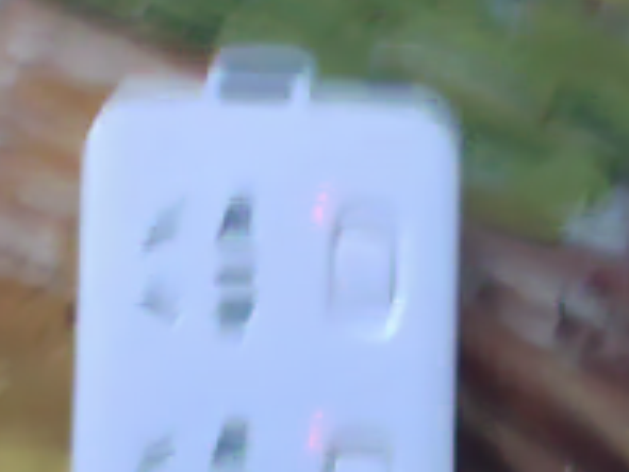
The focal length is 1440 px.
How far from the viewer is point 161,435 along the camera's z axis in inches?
10.71

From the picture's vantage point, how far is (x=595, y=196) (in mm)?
315

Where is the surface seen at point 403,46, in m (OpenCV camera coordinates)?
(0.019, -0.041, 0.308)

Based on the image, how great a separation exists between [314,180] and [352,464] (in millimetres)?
54

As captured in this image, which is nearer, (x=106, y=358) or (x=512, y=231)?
(x=106, y=358)

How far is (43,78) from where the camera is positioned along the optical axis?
29.6 centimetres

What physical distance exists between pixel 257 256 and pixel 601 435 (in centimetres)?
9.1

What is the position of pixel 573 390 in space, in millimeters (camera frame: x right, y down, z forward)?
(55, 33, 315)

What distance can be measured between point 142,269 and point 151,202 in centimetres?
1.3

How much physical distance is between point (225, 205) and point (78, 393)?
4.5 centimetres

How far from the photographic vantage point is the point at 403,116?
28.0 cm

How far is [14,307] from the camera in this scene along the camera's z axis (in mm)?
296

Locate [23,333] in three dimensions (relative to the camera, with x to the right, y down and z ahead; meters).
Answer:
(-0.060, 0.020, 0.296)

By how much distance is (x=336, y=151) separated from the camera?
27.8 cm

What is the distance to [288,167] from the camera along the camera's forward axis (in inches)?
10.88

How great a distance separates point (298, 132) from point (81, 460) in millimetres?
74

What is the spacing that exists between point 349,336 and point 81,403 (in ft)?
0.172

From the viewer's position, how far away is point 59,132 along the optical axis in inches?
11.68

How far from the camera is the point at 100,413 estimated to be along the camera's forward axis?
0.271m
